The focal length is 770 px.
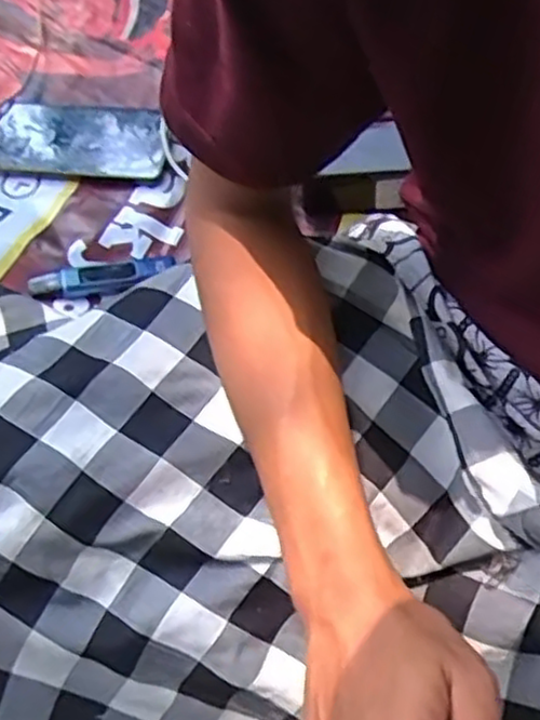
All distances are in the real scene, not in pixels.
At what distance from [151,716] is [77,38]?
63.3 centimetres

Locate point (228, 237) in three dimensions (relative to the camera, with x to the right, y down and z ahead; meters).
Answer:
(-0.023, -0.067, 0.418)

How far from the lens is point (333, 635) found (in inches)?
13.90

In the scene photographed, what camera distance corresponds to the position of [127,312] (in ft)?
1.521

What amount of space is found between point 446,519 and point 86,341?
0.230 m

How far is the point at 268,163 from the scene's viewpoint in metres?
0.367

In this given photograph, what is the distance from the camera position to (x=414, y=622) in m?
0.342

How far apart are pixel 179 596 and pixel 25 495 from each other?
0.098 metres

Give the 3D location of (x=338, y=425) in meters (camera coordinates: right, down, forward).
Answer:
(0.035, 0.033, 0.395)

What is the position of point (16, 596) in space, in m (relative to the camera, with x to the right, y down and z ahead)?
(-0.134, 0.125, 0.409)

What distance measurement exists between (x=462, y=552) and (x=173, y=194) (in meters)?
0.388

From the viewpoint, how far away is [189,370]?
443 mm

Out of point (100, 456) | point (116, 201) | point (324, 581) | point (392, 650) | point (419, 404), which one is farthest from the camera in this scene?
point (116, 201)

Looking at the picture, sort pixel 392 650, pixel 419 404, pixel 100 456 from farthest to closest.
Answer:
pixel 419 404 > pixel 100 456 > pixel 392 650

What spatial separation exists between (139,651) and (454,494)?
192mm

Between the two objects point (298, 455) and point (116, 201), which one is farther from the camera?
point (116, 201)

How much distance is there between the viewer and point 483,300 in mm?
433

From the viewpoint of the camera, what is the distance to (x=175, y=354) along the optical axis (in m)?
0.448

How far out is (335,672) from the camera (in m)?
0.343

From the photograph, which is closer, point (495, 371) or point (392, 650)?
point (392, 650)

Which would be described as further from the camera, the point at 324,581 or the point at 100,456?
the point at 100,456

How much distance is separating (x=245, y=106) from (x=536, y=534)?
0.253 meters

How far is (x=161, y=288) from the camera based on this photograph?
0.476 meters
